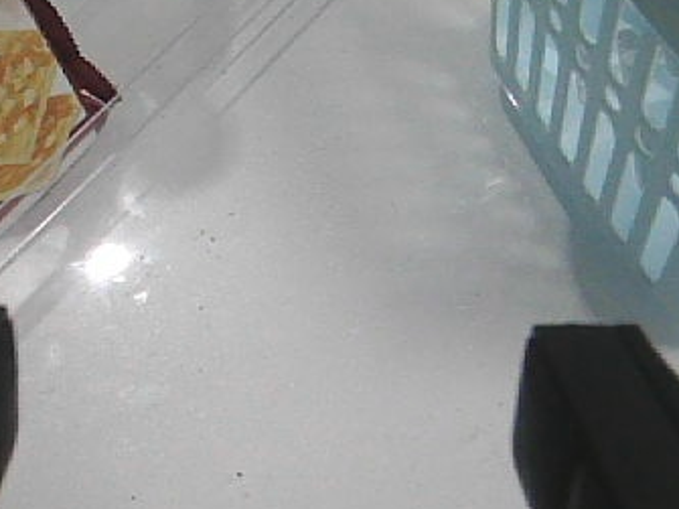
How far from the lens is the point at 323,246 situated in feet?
1.363

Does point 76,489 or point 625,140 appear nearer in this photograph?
point 625,140

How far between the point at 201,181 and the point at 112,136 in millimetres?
49

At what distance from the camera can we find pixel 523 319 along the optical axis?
0.400m

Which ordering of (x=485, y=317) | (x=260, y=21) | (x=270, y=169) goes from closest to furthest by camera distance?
(x=485, y=317) < (x=270, y=169) < (x=260, y=21)

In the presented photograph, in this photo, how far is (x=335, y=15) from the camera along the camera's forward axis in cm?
47.9

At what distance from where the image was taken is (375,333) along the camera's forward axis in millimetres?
396

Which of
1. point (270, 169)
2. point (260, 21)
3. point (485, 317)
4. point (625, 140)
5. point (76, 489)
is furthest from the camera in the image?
point (260, 21)

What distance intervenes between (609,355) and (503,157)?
0.339m

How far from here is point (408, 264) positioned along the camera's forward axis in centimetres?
41.1

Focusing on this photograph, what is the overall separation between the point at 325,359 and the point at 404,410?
35mm

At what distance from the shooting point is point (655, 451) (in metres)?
0.091

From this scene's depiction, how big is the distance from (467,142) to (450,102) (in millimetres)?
24

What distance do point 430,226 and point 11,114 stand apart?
6.98 inches

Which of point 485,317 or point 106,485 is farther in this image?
point 485,317

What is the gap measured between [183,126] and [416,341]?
0.476ft

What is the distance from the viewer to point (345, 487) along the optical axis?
368 millimetres

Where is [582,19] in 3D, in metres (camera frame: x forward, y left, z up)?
(0.336, -0.082, 0.079)

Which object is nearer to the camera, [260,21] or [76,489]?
[76,489]

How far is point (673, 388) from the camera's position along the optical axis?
0.330 ft

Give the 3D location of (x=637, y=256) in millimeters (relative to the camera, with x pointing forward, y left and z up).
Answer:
(376, -109, 0)

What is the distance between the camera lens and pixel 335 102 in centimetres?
45.2

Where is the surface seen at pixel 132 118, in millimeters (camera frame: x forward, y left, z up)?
(448, 95, 62)
